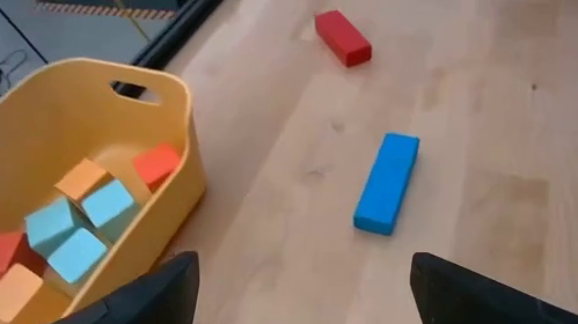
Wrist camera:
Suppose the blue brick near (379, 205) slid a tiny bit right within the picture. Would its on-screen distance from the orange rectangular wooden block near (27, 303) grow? yes
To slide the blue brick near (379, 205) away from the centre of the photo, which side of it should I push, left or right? left
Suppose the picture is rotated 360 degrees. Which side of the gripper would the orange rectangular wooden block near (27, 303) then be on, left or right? left
